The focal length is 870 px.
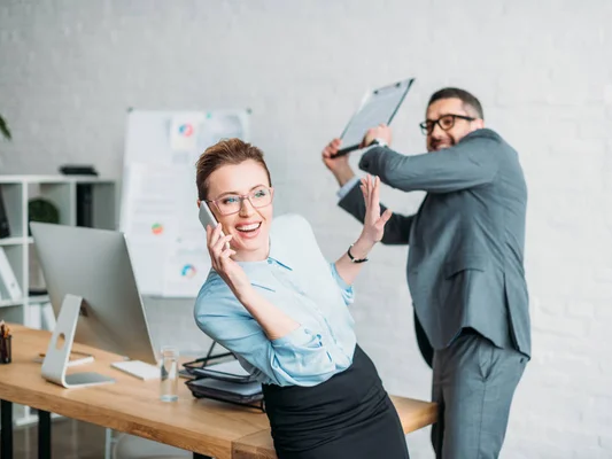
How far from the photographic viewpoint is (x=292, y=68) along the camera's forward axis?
13.7 feet

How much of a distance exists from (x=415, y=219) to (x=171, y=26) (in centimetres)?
231

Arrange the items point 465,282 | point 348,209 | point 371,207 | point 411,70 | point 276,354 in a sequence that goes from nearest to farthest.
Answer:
point 276,354 → point 371,207 → point 465,282 → point 348,209 → point 411,70

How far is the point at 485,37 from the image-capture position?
353 centimetres

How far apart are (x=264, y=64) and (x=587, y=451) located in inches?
90.5

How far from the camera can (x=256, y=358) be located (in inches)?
71.0

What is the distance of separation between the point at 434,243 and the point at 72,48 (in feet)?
10.4

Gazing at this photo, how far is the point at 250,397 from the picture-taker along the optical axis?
7.36 ft

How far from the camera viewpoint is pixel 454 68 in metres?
3.63

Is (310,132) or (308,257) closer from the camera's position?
(308,257)

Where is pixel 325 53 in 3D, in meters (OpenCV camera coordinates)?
(0.09, -0.82, 4.05)

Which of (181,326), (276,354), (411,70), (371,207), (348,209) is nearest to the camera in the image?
(276,354)

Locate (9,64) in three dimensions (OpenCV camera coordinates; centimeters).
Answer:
(-185, -103, 548)

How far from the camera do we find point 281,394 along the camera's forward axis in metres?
1.85

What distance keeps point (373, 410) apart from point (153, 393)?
0.77 metres

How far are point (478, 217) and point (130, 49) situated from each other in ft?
9.20

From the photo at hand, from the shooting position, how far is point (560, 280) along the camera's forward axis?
3408 millimetres

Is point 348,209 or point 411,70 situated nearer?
point 348,209

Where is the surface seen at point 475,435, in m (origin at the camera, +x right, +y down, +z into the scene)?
(0.49, 0.60, 2.52)

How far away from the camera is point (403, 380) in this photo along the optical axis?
389 cm

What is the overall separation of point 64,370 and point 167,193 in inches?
72.5

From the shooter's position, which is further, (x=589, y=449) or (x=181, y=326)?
(x=181, y=326)

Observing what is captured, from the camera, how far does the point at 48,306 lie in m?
4.76
